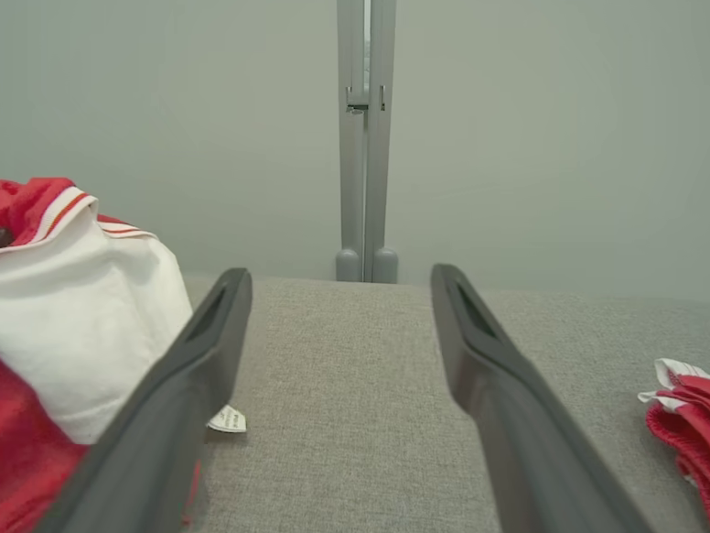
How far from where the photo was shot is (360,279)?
0.737 m

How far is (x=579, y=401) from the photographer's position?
29.8 cm

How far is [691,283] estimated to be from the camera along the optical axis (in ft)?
2.287

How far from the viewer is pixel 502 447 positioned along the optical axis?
0.073 meters

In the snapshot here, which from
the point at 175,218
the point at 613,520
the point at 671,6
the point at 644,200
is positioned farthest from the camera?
the point at 175,218

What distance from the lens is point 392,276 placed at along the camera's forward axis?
731mm

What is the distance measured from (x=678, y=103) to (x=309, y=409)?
1.964 ft

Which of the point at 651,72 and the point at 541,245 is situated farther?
the point at 541,245

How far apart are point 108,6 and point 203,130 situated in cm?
19.7

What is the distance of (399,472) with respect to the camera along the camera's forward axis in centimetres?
25.0

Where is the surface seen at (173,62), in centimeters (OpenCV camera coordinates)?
(-24.8, -27.9, 58.5)

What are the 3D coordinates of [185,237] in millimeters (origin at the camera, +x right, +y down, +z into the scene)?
(-281, -47, 726)

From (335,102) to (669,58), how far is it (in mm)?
412

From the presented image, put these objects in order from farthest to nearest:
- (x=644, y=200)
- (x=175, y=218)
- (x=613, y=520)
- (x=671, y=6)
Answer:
(x=175, y=218) → (x=644, y=200) → (x=671, y=6) → (x=613, y=520)

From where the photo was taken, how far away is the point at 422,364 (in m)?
0.324

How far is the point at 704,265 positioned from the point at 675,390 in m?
0.541

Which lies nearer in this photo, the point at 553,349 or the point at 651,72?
the point at 553,349

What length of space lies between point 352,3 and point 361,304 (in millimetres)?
386

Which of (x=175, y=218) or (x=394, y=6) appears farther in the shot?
(x=175, y=218)

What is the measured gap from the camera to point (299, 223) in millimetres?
699

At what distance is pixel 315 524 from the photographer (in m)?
0.224

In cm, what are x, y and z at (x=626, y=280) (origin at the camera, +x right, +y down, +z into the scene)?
(40.9, 2.1, 70.5)

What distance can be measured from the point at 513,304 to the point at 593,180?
0.332 m
